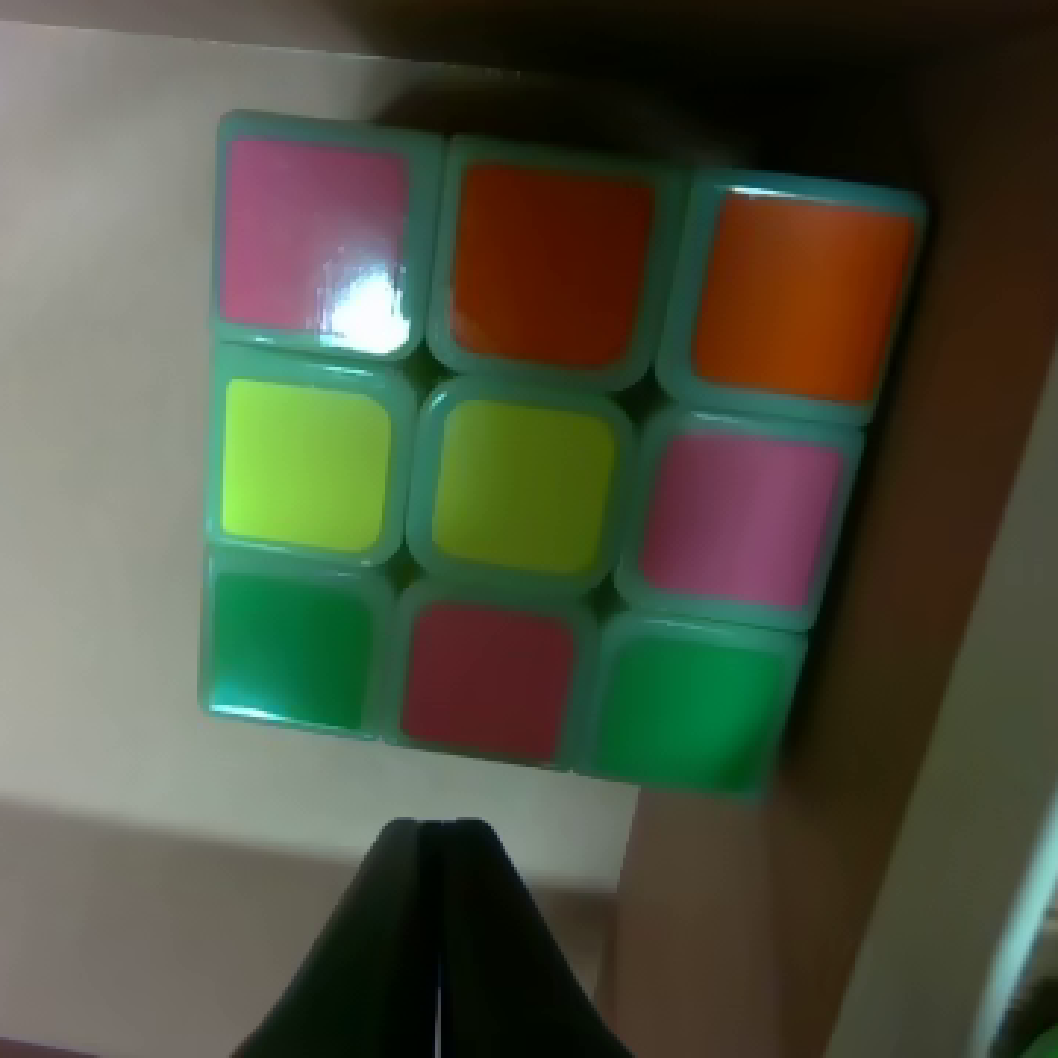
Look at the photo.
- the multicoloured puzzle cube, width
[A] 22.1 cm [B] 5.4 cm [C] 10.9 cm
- B
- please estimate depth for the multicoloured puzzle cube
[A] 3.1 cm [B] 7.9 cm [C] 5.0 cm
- B
